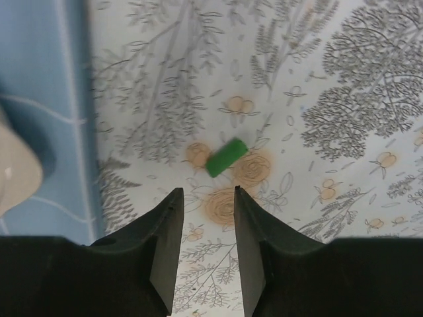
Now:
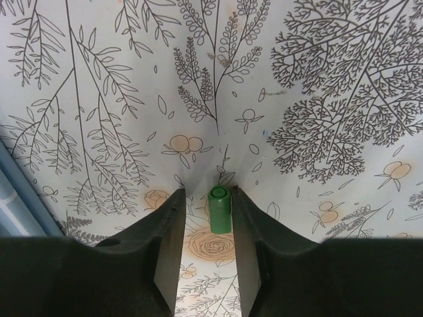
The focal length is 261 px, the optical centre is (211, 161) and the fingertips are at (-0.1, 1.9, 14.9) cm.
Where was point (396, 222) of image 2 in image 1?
[375, 207]
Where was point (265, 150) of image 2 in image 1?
[297, 124]
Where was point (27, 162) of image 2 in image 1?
[98, 96]
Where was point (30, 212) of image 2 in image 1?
[89, 140]
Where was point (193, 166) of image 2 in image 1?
[239, 126]
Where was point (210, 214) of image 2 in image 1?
[235, 176]
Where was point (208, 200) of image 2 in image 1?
[240, 161]
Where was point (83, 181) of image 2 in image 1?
[140, 124]
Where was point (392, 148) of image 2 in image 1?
[387, 140]
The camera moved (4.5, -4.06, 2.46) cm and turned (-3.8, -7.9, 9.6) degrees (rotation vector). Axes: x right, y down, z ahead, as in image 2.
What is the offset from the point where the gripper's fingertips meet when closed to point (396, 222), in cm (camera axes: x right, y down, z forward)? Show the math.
In image 1: (375, 207)
Lens distortion: small
With the camera's turn undone = (375, 207) rotated by (3.8, 7.9, -9.6) degrees = (434, 159)
Disparity in y = 159 − 222 = -63 px
Pixels from centre = 159 − 161 = -2 px
Depth = (focal length × move down − pixels from centre × move ahead) ÷ disparity = (261 × (-4.06) − (-2) × 2.46) ÷ (-63) = (-1059.66 − (-4.92)) ÷ (-63) = -1054.74 ÷ (-63) = 16.7 cm
Right of the camera ≈ 12.0 cm
Down from the camera ≈ 4.0 cm
Offset = (right, down, depth) − fingertips = (12.0, 4.0, 16.7) − (-0.1, 1.9, 14.9) = (12.1, 2.1, 1.8) cm
Is that point where the fingertips would close? no
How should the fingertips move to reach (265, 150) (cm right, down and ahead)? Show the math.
In image 1: (297, 124)
Lens distortion: small
With the camera's turn undone = (297, 124) rotated by (3.8, 7.9, -9.6) degrees = (331, 86)
Disparity in x = 331 − 265 = 66 px
Pixels from centre = 331 − 211 = 120 px
Depth = (focal length × move right − pixels from centre × move ahead) ÷ disparity = (261 × 4.5 − 120 × 2.46) ÷ 66 = (1174.5 − 295.2) ÷ 66 = 879.3 ÷ 66 = 13.3 cm
Right of the camera = (x − centre x) × depth ÷ focal length = (265 − 211) × 13.3 ÷ 261 = 2.8 cm
Down from the camera = (y − centre y) × depth ÷ focal length = (150 − 161) × 13.3 ÷ 261 = -0.6 cm
Offset = (right, down, depth) − fingertips = (2.8, -0.6, 13.3) − (-0.1, 1.9, 14.9) = (2.9, -2.5, -1.6) cm
Is that point where the fingertips would close? no
